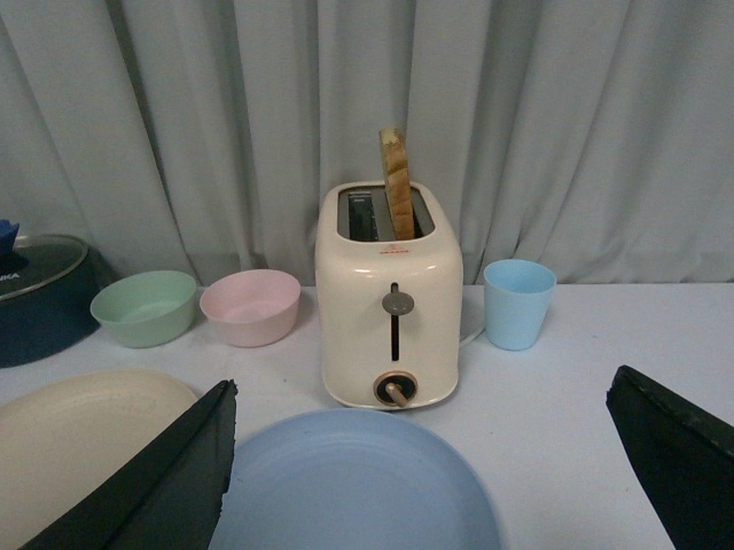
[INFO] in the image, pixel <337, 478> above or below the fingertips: below
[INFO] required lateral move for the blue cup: right
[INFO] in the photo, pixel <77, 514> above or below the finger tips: below
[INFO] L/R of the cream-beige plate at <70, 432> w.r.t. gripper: left
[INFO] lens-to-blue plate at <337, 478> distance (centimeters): 36.9
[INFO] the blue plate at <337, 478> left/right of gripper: left
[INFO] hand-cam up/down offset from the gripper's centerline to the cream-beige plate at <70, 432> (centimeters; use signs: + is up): -26.2
